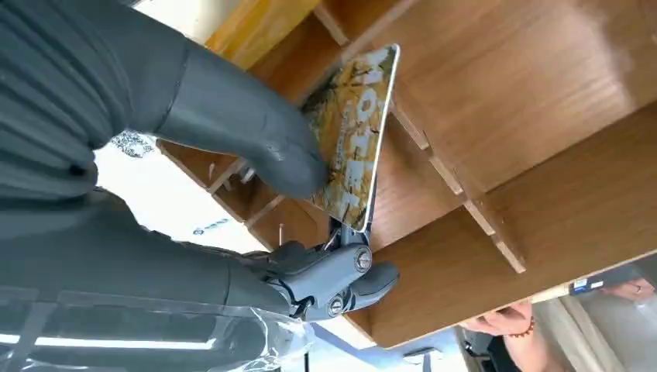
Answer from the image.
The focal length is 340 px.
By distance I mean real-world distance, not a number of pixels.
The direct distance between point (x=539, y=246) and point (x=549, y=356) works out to 639 millimetres.
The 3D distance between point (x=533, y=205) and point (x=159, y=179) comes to 242 millimetres.
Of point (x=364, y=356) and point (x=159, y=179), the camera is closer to point (x=159, y=179).
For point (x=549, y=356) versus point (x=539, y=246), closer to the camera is point (x=539, y=246).
